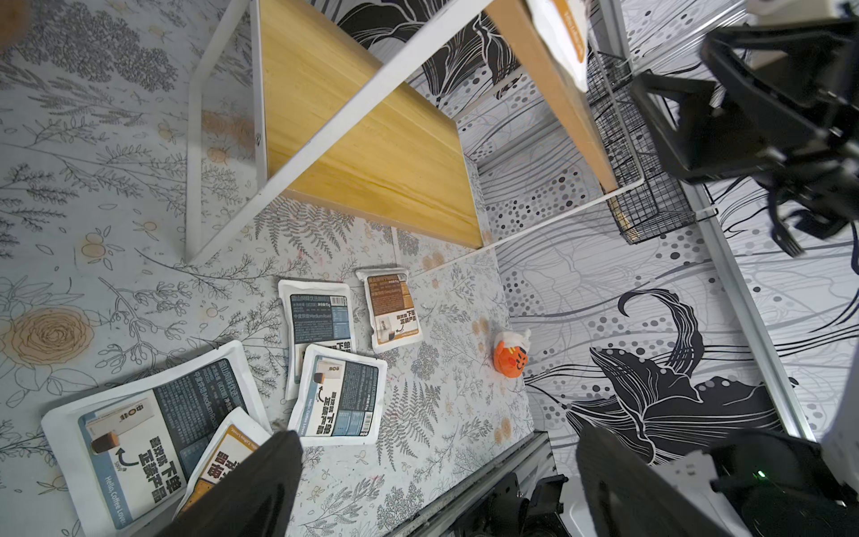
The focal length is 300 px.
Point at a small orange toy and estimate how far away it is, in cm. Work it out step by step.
Pixel: (511, 342)
Edge pixels: (494, 351), (526, 354)
Span in the image = √((526 − 494)² + (354 − 351)²) = 32 px
Real span ≈ 7.0 cm
Depth = focal length × real span / span in the image = 300 × 7.0 / 32 = 65.6 cm
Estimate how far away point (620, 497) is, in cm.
7.2
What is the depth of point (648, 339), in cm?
66.4
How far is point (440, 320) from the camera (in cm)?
57.0
